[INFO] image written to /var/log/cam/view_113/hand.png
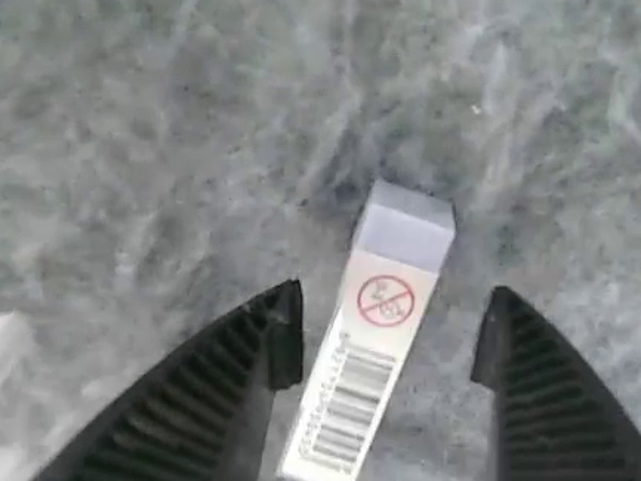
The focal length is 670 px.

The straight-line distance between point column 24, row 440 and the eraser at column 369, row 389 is eighty-eight millimetres.
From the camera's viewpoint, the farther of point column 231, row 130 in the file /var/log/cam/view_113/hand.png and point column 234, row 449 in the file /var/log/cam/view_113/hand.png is point column 231, row 130 in the file /var/log/cam/view_113/hand.png.
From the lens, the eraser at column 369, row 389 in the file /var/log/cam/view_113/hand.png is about one hundred twenty-six millimetres away.
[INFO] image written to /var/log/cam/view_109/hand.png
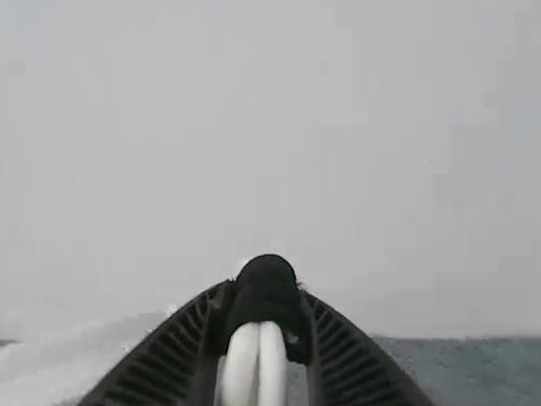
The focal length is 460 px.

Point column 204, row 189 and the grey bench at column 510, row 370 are three hundred ten millimetres apart.
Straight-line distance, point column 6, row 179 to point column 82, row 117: one hundred twelve millimetres.
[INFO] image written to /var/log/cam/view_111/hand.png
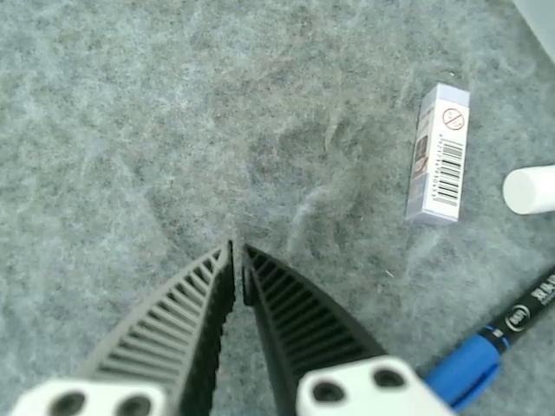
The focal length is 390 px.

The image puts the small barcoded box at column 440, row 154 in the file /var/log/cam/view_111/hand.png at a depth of one hundred fifty-six millimetres.
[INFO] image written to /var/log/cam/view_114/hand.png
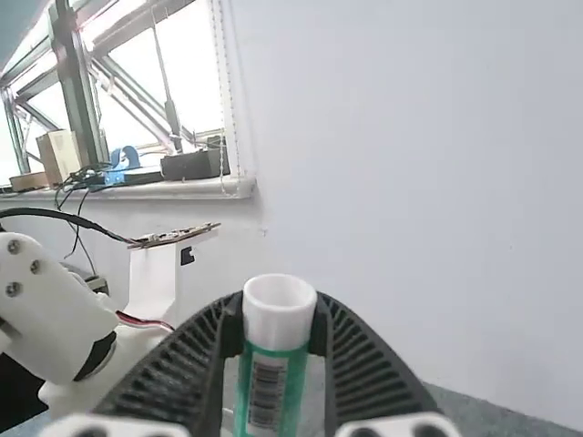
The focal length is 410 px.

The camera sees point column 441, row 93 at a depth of four hundred eighty-two millimetres.
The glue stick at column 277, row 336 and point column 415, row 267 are four hundred seventy-two millimetres apart.
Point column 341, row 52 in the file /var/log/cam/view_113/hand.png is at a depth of one hundred twenty-two millimetres.
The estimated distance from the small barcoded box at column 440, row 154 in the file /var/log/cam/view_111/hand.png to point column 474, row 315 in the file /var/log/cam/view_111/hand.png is sixty-five millimetres.
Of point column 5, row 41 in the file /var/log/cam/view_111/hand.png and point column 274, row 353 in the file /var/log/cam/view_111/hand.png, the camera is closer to point column 274, row 353 in the file /var/log/cam/view_111/hand.png.
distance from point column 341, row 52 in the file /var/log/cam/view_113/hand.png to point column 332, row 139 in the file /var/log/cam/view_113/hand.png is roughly seventeen millimetres
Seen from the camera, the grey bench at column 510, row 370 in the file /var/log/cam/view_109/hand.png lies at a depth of three hundred eighty-three millimetres.
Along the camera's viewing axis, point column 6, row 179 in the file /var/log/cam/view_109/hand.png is four hundred sixty-five millimetres out.
